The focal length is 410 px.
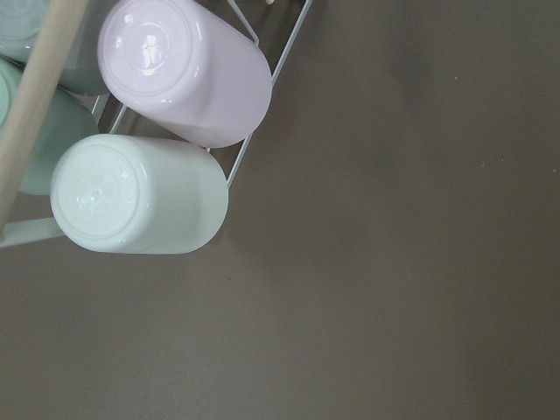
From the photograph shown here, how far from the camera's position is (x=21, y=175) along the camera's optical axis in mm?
190

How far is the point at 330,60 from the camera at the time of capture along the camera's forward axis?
33.4 centimetres

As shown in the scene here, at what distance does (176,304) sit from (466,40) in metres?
0.329

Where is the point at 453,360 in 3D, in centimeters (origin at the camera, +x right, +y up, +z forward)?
(14.8, -12.6, 34.6)

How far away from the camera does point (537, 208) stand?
0.329 m

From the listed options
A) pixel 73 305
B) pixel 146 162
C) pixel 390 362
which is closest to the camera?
pixel 146 162

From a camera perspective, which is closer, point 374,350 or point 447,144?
point 447,144

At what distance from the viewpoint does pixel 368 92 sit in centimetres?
33.3

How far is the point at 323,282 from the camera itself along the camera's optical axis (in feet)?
1.153

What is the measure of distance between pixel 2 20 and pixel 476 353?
15.62 inches

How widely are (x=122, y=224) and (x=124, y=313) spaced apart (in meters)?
0.213

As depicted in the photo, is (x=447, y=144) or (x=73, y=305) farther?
(x=73, y=305)

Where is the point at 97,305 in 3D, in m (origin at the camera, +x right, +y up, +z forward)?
(-0.168, -0.086, 0.374)

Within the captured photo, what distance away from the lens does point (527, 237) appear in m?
0.332

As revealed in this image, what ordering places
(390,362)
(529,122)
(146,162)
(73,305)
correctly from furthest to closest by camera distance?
(73,305)
(390,362)
(529,122)
(146,162)

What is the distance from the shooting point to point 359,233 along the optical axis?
13.56 inches

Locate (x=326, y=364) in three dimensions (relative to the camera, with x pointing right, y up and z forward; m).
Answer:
(0.041, -0.134, 0.357)

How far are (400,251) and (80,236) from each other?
0.247 m

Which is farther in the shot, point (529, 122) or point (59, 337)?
point (59, 337)

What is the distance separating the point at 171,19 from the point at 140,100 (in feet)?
0.126

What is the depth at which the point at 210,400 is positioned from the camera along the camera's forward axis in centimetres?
37.1

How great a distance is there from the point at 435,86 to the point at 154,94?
236mm

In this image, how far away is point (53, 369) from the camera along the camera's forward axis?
1.258 feet
